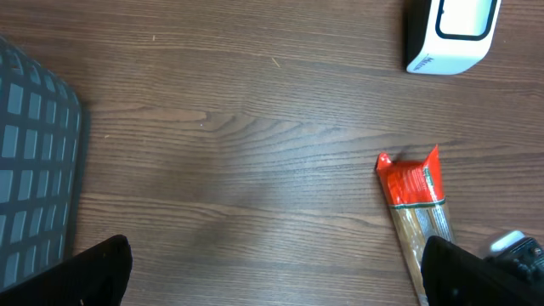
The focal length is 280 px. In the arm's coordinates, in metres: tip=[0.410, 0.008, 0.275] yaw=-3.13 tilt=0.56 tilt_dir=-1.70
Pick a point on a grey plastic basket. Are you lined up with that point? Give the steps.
Grey plastic basket: at (40, 107)
Going straight down, the gripper lands at: (254, 199)
Gap right in the picture ~ -0.212 m
Gap up in the picture ~ 0.094 m
Picture right, in the arm's axes = (cos(yaw), sin(yaw)) = (cos(-3.13), sin(-3.13)) = (-1.000, -0.012)
Picture up, in the arm's axes = (-sin(yaw), cos(yaw)) = (0.012, -1.000)
Move = gap right * picture right + gap up * picture up = -0.212 * (-1.000, -0.012) + 0.094 * (0.012, -1.000) = (0.213, -0.091) m
Target = tip + move = (0.410, 0.008) + (0.213, -0.091) = (0.623, -0.083) m
Length of the move = sqrt(0.213**2 + (-0.091)**2) = 0.232 m
Lined up (within 0.02 m)? 0.232 >= 0.02, so no
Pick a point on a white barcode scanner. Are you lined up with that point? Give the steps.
White barcode scanner: at (450, 25)
Going straight down, the gripper lands at: (254, 199)
Gap right in the picture ~ 0.243 m
Gap up in the picture ~ 0.222 m
Picture right, in the arm's axes = (cos(yaw), sin(yaw)) = (cos(-3.13), sin(-3.13)) = (-1.000, -0.012)
Picture up, in the arm's axes = (-sin(yaw), cos(yaw)) = (0.012, -1.000)
Move = gap right * picture right + gap up * picture up = 0.243 * (-1.000, -0.012) + 0.222 * (0.012, -1.000) = (-0.240, -0.225) m
Target = tip + move = (0.410, 0.008) + (-0.240, -0.225) = (0.170, -0.217) m
Length of the move = sqrt((-0.240)**2 + (-0.225)**2) = 0.329 m
Lined up (within 0.02 m)? 0.329 >= 0.02, so no
